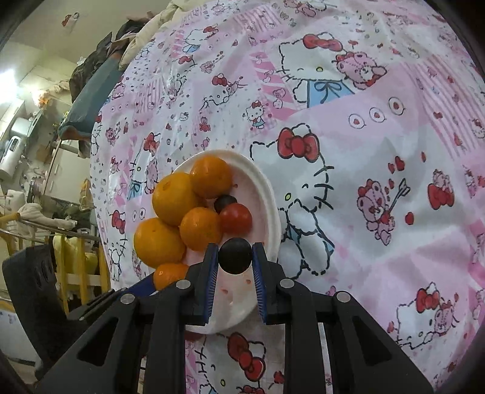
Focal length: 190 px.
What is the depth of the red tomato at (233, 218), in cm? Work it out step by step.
Real size ≈ 2.9 cm
Endpoints: (220, 218), (252, 218)
Size in the image = 252 - 220 = 32 px
Depth = focal length · real size / size in the image = 190 · 2.9 / 32 = 17.2 cm
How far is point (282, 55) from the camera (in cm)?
18.6
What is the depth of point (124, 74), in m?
0.395
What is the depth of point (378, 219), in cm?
11.1
